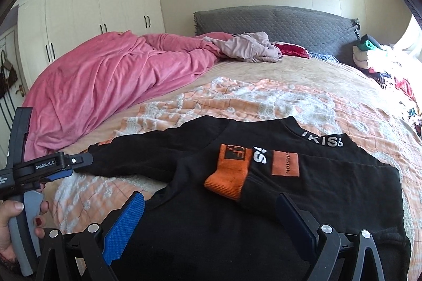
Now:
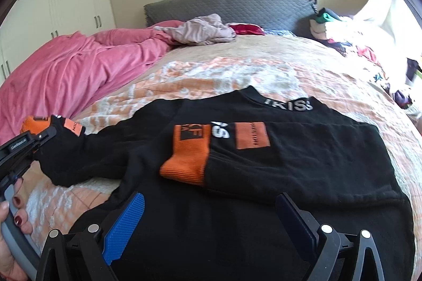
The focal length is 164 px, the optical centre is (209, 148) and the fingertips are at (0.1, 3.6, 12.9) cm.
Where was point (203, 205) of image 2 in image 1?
[235, 217]
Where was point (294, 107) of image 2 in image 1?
[326, 142]
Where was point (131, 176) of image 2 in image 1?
[176, 182]
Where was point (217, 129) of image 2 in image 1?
[257, 154]
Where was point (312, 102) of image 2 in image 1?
[343, 139]
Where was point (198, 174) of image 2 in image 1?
[236, 191]
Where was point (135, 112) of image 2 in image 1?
[184, 123]
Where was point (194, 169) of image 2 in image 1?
[233, 186]
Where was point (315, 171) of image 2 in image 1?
[332, 204]
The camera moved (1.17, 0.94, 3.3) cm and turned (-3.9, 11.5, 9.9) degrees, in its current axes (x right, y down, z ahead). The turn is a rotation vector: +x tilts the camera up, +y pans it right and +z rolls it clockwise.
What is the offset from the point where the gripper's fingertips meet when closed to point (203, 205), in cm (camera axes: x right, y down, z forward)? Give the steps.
Match in image 1: (235, 217)
Lens distortion: small
With the camera's turn undone = (235, 217) rotated by (3.9, -11.5, -9.9) degrees = (212, 201)
Shift in x = 212 - 203 = 9 px, too small to triangulate
Estimated depth: about 15.1 cm
Right of the camera: about -0.6 cm
Down from the camera: about 5.5 cm
From the fingertips = (right, down, depth) - fingertips = (-0.6, 5.5, 15.1) - (0.1, 3.6, 12.9) = (-0.7, 1.9, 2.2) cm
Between the fingers? no
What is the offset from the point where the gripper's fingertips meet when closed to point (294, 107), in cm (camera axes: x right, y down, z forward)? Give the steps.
Match in image 1: (326, 142)
Lens distortion: too large to triangulate
Estimated depth: about 24.9 cm
Right of the camera: about 14.5 cm
Down from the camera: about -7.1 cm
From the fingertips = (right, down, depth) - fingertips = (14.5, -7.1, 24.9) - (0.1, 3.6, 12.9) = (14.4, -10.7, 12.0) cm
Between the fingers? no
